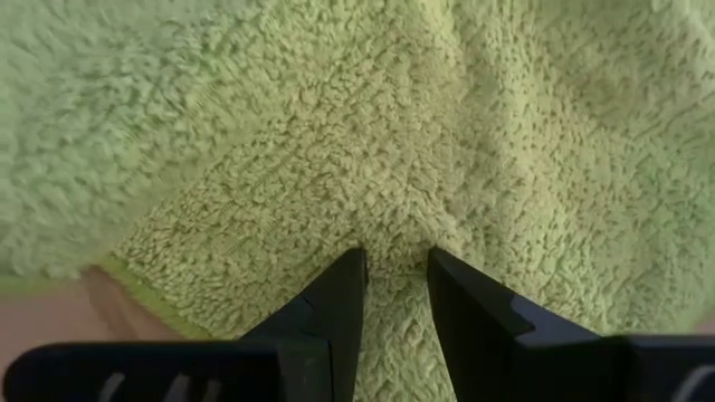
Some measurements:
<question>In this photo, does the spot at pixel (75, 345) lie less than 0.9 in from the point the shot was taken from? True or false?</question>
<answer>False.</answer>
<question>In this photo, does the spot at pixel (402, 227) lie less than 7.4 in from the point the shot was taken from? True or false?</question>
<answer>True.</answer>
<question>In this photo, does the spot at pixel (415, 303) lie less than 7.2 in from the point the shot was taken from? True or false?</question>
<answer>True.</answer>
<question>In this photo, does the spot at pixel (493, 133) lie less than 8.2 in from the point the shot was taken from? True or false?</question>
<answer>True.</answer>
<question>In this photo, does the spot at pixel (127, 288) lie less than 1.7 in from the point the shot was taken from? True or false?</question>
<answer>False.</answer>
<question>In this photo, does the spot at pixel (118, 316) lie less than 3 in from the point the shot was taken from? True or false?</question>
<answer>False.</answer>
